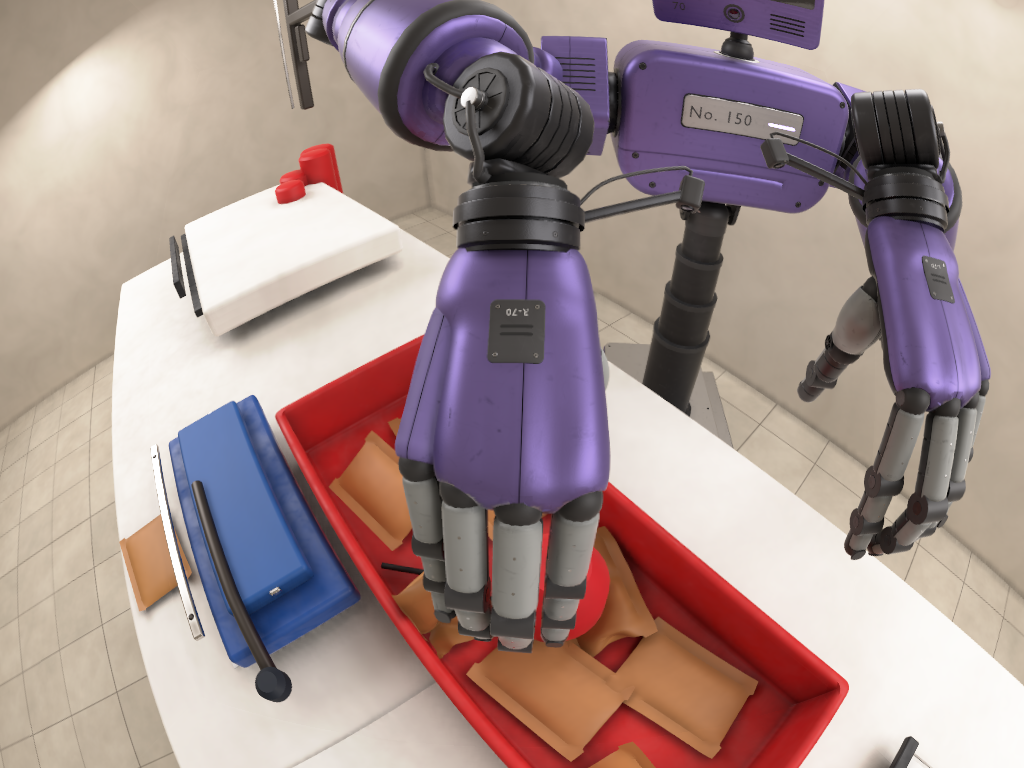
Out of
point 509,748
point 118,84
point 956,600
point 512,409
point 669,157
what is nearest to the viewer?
point 512,409

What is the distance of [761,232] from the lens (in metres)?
1.556

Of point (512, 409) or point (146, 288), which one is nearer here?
point (512, 409)

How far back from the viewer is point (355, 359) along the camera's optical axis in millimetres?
1024

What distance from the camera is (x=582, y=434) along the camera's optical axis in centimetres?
26.1

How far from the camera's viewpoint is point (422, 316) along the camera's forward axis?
1.134 m

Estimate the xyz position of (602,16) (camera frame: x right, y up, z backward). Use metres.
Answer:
(0.392, 1.593, -1.535)

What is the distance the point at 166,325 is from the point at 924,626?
6.716 ft

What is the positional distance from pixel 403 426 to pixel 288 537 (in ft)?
1.408

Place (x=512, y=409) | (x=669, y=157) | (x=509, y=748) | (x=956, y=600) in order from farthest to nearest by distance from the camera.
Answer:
(x=956, y=600), (x=669, y=157), (x=509, y=748), (x=512, y=409)

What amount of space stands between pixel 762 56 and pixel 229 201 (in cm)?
301.3

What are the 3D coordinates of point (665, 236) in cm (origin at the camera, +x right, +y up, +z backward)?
(69.9, 67.2, -195.5)

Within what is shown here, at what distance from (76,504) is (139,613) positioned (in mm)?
1770

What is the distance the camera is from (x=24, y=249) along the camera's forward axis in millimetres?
1583

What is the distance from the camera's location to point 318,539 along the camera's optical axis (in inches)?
24.02

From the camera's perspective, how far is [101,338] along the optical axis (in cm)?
224.4

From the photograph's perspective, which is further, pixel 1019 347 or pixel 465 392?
pixel 1019 347

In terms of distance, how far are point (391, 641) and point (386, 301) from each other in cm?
86.9

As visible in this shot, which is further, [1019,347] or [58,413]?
[58,413]

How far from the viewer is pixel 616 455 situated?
806 mm

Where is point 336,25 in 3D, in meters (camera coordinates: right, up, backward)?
(-0.194, 0.396, -0.378)

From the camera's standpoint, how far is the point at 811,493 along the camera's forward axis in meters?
1.514

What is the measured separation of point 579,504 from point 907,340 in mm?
283
